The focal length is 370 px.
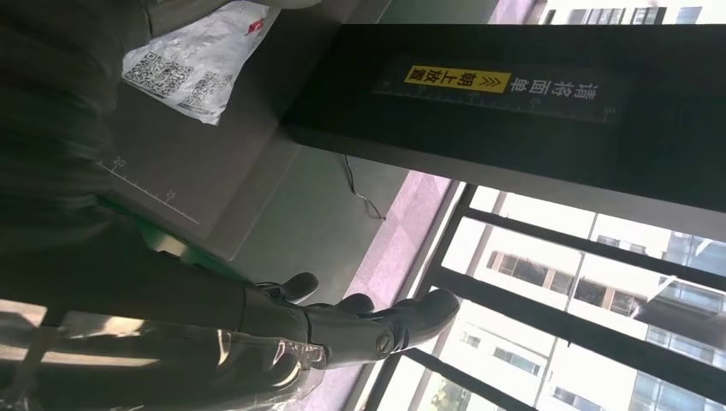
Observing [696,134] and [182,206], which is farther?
[182,206]

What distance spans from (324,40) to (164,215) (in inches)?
9.81

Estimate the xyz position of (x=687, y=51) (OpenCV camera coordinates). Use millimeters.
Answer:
(211, -103, 237)

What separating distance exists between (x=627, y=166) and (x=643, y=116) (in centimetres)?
3.8

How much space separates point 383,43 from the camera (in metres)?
0.374

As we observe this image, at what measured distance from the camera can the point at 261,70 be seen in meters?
0.353

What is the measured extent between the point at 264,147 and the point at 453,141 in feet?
0.656

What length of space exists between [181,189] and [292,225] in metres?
0.169

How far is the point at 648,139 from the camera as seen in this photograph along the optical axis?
22.3 centimetres

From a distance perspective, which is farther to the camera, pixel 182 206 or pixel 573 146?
pixel 182 206

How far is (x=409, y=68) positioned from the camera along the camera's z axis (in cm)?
34.0

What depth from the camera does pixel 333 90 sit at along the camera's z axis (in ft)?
1.228

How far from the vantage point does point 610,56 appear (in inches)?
10.23

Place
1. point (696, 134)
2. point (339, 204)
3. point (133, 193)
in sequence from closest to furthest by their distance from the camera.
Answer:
point (696, 134), point (133, 193), point (339, 204)

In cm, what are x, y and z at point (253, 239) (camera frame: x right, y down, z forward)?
(-12.2, 3.3, 41.8)

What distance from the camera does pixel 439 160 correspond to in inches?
11.42

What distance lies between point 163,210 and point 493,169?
0.873ft

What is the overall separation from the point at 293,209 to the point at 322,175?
0.062 meters

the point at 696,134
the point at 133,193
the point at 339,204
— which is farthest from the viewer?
the point at 339,204

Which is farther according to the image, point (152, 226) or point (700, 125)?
point (152, 226)

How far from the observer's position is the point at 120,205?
11.12 inches

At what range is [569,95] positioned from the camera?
0.851 feet

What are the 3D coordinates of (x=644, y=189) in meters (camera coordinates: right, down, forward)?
(0.164, -0.012, 0.212)
